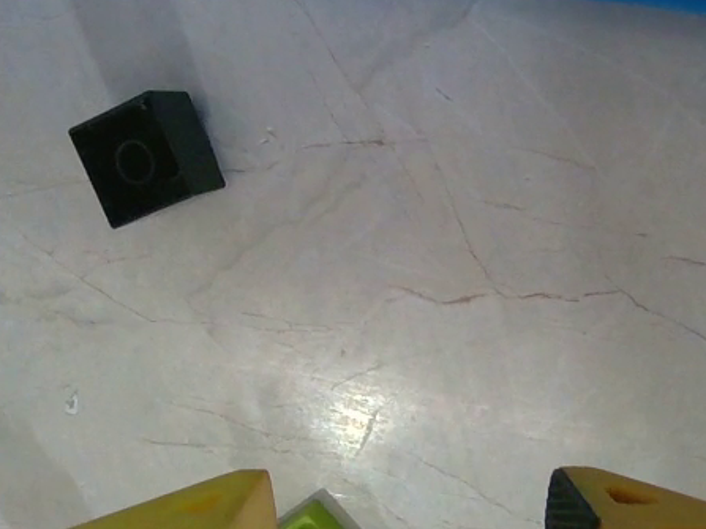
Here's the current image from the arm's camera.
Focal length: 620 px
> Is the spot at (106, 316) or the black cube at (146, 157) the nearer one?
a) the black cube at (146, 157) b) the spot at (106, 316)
a
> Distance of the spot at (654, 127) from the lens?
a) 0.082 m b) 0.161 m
b
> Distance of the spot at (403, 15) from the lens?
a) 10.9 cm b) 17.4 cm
b
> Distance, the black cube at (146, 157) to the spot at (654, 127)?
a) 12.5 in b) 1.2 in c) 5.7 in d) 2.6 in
c
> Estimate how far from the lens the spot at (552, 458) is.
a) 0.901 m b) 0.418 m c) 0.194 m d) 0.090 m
c
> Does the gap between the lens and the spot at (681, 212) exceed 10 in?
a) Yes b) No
b
